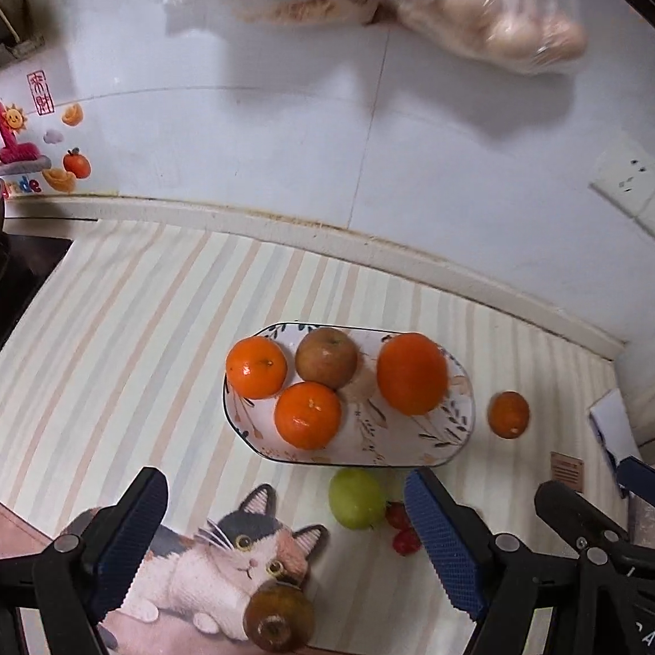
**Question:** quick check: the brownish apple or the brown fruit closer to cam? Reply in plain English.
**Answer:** The brown fruit sits closer.

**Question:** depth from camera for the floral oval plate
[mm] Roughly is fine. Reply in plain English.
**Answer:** Depth: 345 mm.

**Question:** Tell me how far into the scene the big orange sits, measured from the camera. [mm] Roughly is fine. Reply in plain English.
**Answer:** 322 mm or so.

